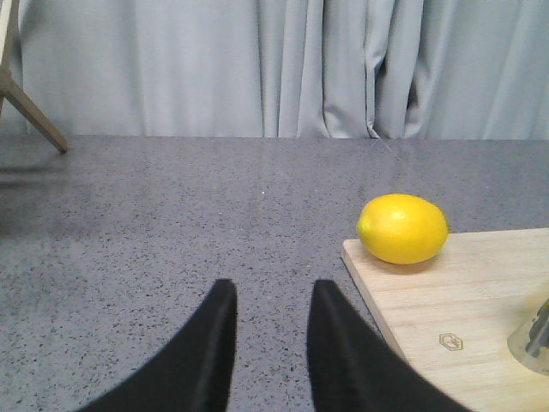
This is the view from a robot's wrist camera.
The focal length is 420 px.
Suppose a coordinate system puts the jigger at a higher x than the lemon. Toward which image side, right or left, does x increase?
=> Right
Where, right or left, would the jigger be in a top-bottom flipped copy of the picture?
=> Right
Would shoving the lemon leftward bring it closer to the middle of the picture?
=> Yes
